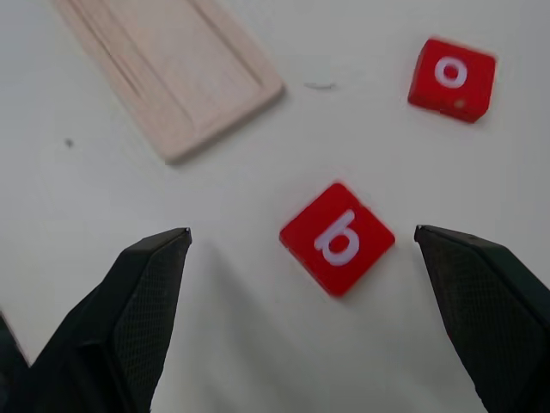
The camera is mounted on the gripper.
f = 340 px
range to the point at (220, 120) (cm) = 14.1
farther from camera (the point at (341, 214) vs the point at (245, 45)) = point at (245, 45)
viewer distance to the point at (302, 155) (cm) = 14.1
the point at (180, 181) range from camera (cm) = 13.7
